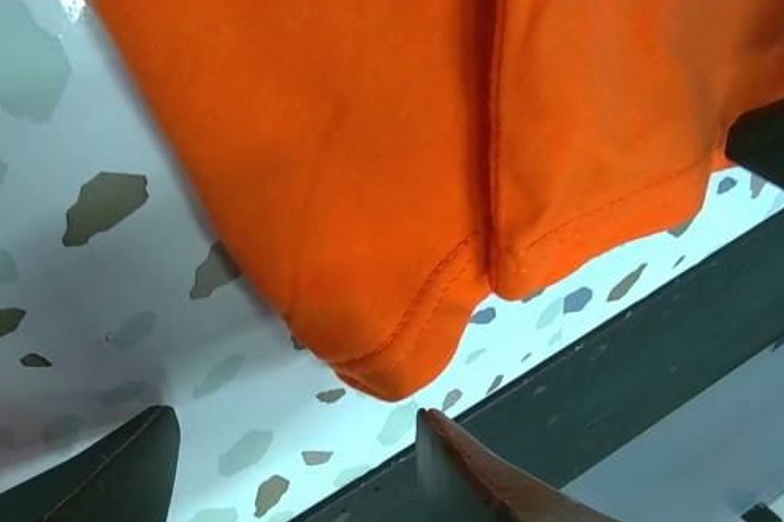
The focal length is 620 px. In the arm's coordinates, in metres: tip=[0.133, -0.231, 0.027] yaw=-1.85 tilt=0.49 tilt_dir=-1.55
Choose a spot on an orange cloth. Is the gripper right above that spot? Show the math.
Orange cloth: pixel (418, 121)
Going straight down, the gripper lands at: (260, 362)
Gap right in the image: about 0.037 m
Gap up in the image: about 0.062 m
Image right, in the arm's axes = (cos(yaw), sin(yaw)) = (cos(-1.85), sin(-1.85)) = (-0.276, -0.961)
Image up, in the arm's axes = (-sin(yaw), cos(yaw)) = (0.961, -0.276)
Move = gap right * image right + gap up * image up = 0.037 * (-0.276, -0.961) + 0.062 * (0.961, -0.276) = (0.049, -0.053) m
Target = tip + move = (0.133, -0.231) + (0.049, -0.053) = (0.182, -0.284) m
Length of the move = sqrt(0.049^2 + (-0.053)^2) = 0.072 m
Lined up (within 0.02 m)? 0.072 >= 0.02, so no
